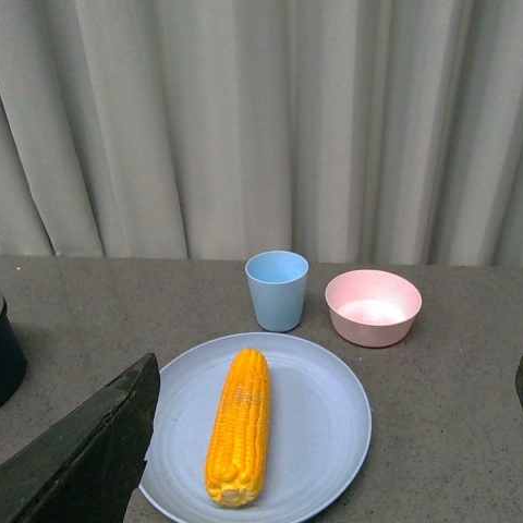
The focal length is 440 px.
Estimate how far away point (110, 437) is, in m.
0.077
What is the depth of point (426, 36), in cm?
55.0
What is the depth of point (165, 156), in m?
0.635
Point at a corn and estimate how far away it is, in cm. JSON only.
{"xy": [235, 458], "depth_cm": 34.1}
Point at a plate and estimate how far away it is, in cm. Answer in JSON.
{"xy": [320, 409], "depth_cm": 44.0}
